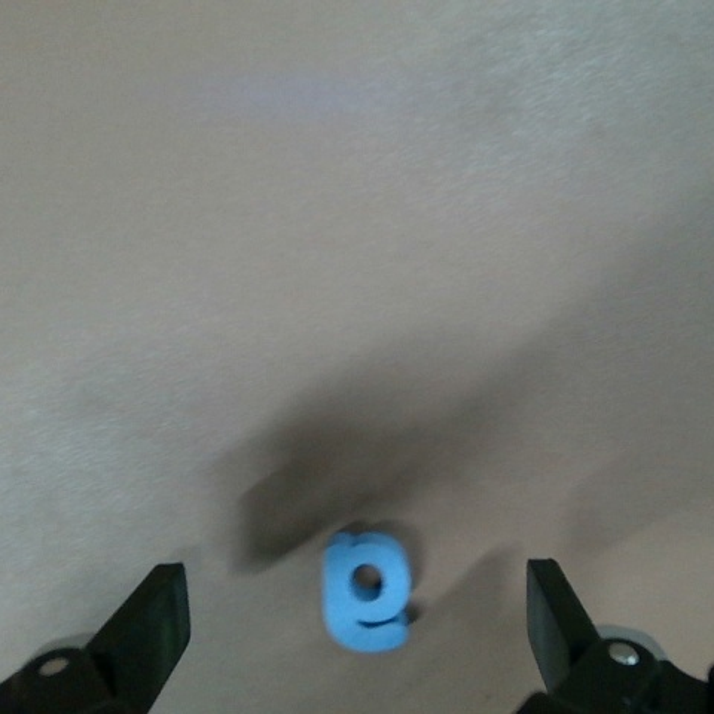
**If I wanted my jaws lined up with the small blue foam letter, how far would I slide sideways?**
right: 2mm

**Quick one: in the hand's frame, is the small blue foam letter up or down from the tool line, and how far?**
down: 13mm

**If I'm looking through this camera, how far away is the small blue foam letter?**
162mm

